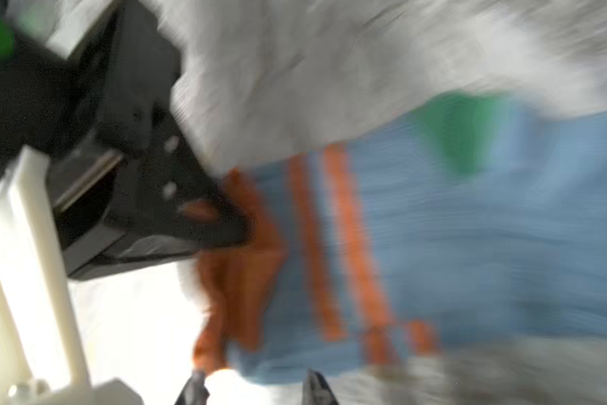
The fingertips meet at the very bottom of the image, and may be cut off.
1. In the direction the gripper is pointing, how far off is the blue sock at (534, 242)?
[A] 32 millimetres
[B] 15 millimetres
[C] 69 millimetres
C
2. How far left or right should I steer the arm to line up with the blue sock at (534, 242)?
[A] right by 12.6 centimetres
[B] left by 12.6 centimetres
A
